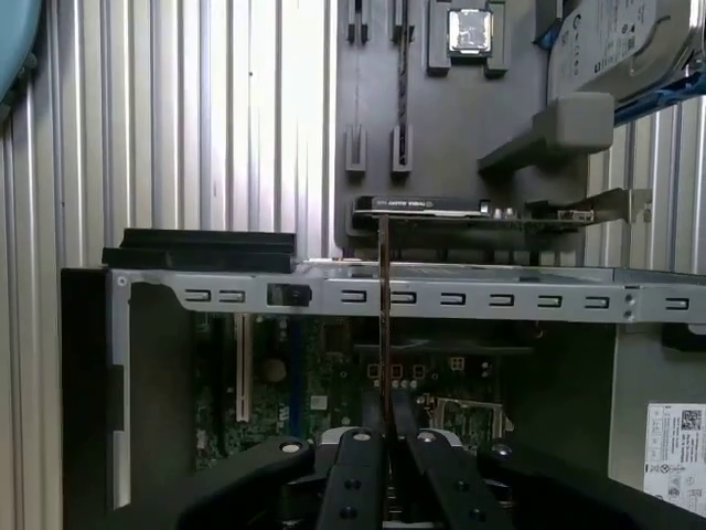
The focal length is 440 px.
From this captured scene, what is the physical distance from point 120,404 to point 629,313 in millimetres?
237

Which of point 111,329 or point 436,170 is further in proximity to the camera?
point 436,170

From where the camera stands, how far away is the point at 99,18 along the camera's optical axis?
1.139 feet

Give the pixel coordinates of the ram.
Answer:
[383, 320]

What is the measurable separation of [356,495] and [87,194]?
1.187 feet

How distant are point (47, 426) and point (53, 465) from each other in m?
0.033

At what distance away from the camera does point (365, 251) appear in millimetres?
362

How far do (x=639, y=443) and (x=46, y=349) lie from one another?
42.4 centimetres

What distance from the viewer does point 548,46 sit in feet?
1.134

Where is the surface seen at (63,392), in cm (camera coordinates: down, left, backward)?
(5.5, 13.0, -19.4)

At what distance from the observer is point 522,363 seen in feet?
1.066

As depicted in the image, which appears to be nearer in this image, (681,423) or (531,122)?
(681,423)

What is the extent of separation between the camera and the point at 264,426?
0.357 m

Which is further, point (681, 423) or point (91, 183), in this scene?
point (91, 183)

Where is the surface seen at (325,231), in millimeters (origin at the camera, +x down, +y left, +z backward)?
(-32, 23, -360)

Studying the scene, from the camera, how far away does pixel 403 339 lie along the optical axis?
21.2cm

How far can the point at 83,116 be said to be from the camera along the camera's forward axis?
35.1cm

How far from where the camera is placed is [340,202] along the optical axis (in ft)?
1.162
